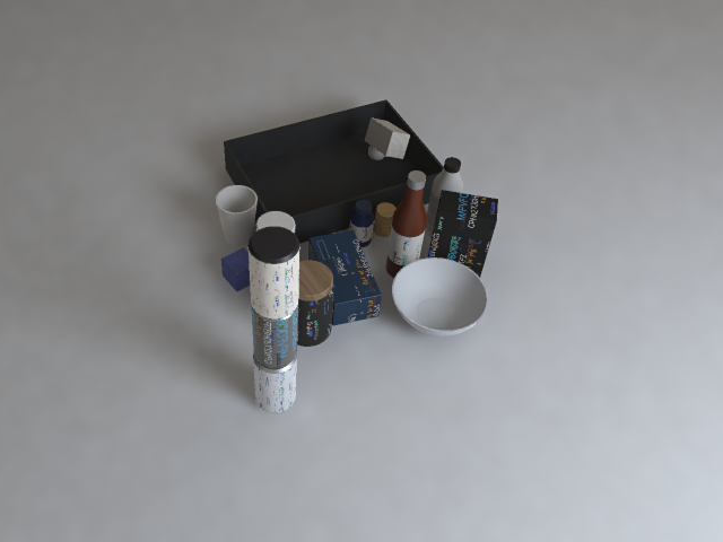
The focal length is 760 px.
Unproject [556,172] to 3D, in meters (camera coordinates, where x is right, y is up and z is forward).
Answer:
(0.423, 0.215, 1.673)

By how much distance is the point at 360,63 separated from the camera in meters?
1.897

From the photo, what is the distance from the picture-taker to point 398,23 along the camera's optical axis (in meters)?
2.036

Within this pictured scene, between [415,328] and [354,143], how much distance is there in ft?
1.770

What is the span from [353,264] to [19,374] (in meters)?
0.592

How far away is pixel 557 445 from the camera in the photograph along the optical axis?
122.5 cm

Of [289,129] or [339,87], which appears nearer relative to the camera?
[289,129]

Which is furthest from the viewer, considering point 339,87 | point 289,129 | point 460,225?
point 339,87

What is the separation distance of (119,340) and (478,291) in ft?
2.086

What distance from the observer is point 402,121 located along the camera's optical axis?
1631mm

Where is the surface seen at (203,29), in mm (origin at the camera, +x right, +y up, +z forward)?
(-407, 624, 1950)

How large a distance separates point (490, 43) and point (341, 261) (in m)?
0.934

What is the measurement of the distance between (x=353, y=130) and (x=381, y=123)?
146 millimetres

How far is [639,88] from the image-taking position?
1909 millimetres

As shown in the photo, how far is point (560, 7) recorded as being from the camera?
84.62 inches

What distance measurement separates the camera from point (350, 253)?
1382mm

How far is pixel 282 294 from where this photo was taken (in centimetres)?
100.0

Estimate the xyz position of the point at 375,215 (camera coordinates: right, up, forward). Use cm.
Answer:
(2.7, 10.9, 147.9)

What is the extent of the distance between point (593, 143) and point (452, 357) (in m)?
0.714

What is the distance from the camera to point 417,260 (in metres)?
1.388

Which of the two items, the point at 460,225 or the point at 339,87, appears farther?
the point at 339,87

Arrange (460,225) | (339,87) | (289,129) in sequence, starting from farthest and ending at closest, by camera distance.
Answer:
(339,87)
(289,129)
(460,225)

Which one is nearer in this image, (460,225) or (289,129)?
(460,225)
